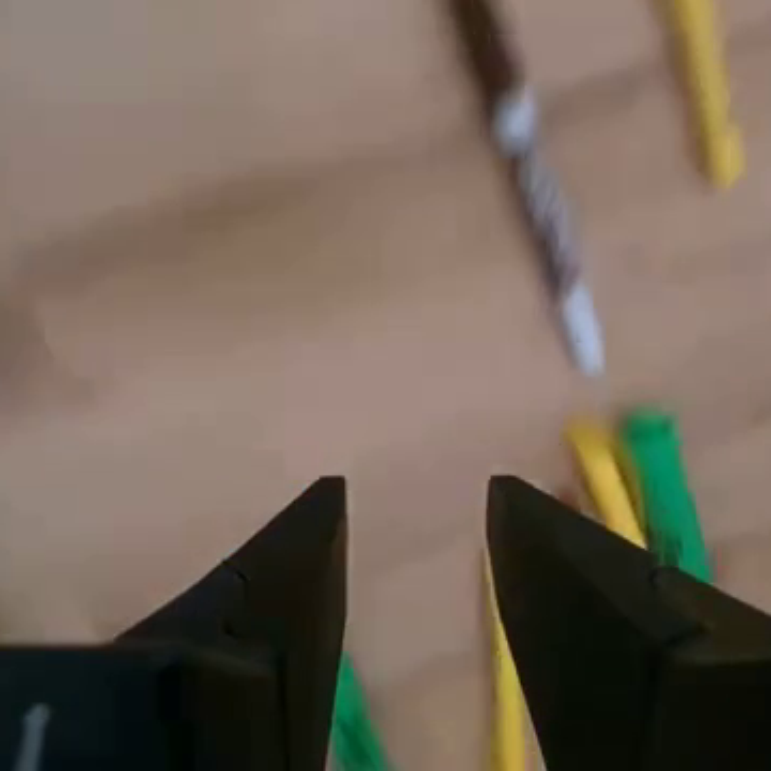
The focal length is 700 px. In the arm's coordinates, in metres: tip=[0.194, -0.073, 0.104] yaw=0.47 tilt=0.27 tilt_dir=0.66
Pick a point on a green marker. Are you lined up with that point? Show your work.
Green marker: at (649, 437)
Going straight down, the gripper lands at: (294, 348)
Offset right in the image ≈ 0.121 m
Offset up in the image ≈ -0.037 m
Image right, in the arm's axes = (cos(yaw), sin(yaw)) = (cos(0.47), sin(0.47)) = (0.892, 0.453)
Image up, in the arm's axes = (-sin(yaw), cos(yaw)) = (-0.453, 0.892)
Move = offset right × image right + offset up × image up = 0.121 × (0.892, 0.453) + (-0.037) × (-0.453, 0.892) = (0.125, 0.022) m
Target = tip + move = (0.194, -0.073) + (0.125, 0.022) = (0.319, -0.051) m
Length of the move = √(0.125² + 0.022²) = 0.127 m
Lined up (within 0.02 m)? 0.127 ≥ 0.02, so no
